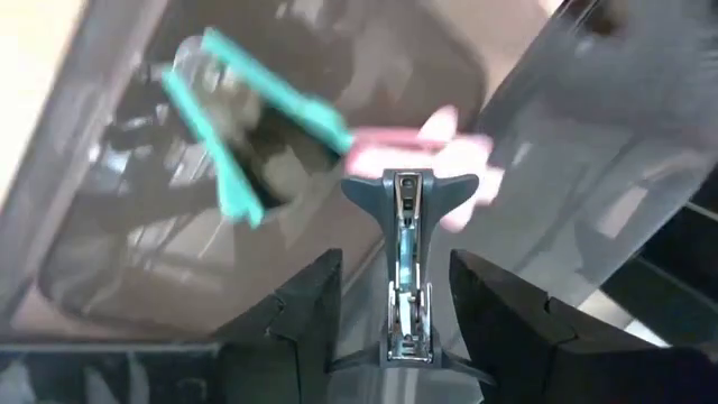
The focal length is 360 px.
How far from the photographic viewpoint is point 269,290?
0.193 metres

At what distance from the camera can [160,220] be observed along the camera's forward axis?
0.151 meters

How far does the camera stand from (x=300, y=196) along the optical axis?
165 millimetres

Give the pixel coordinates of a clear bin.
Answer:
[135,259]

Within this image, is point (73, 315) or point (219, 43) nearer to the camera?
point (219, 43)

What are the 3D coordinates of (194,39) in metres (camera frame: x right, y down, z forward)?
(-0.055, -0.055, 0.120)

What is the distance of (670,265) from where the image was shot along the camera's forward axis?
4.016 ft

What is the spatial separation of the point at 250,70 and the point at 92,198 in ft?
0.257

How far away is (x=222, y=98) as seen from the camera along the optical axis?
0.414 ft

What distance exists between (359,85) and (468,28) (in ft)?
0.173

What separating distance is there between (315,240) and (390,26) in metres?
0.105

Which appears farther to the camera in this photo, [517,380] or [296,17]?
[296,17]

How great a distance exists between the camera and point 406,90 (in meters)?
0.157

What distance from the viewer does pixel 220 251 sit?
17.0 centimetres

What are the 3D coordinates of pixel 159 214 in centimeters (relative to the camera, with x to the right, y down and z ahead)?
(-8.3, 0.4, 14.9)

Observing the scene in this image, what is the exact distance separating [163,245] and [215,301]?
44 mm

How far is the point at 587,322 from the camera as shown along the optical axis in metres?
0.063

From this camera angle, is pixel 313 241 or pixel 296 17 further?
pixel 313 241
